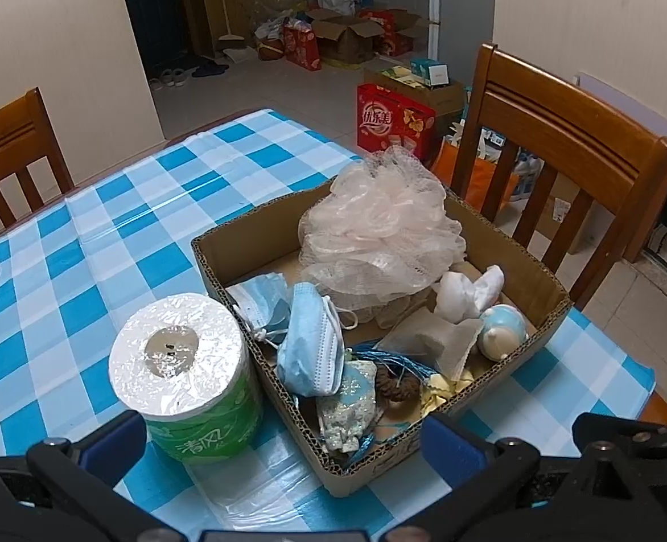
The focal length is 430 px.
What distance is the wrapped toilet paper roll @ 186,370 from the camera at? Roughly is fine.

26 cm, roughly.

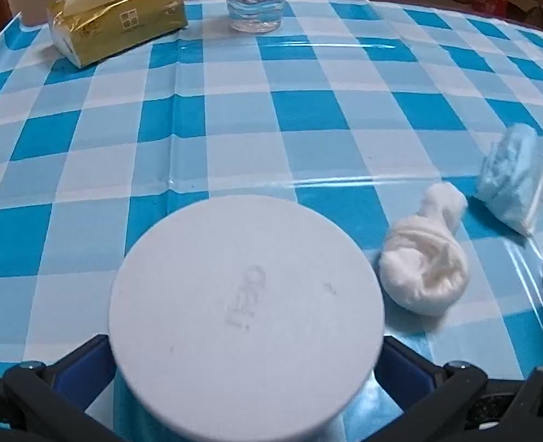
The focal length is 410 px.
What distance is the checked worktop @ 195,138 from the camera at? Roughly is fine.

30 cm, roughly.

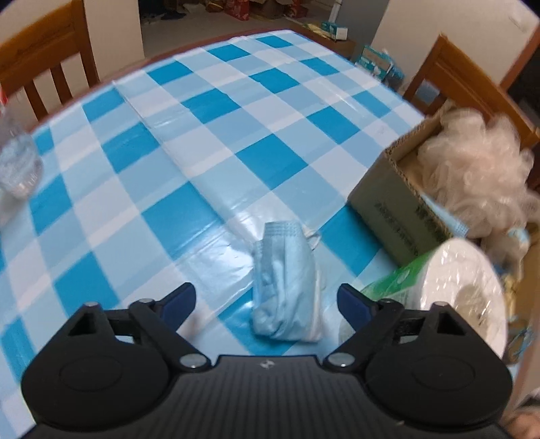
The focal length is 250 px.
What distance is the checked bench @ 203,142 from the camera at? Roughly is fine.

25 cm, roughly.

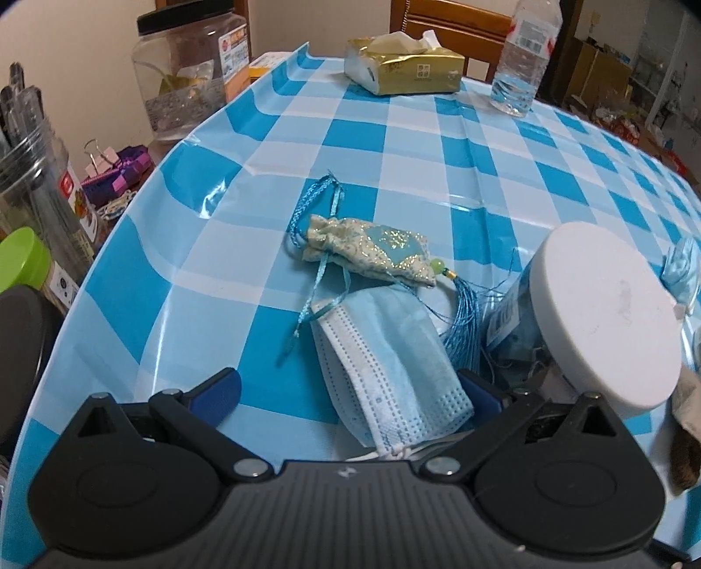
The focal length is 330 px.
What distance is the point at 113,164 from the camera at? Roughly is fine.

22 cm, roughly.

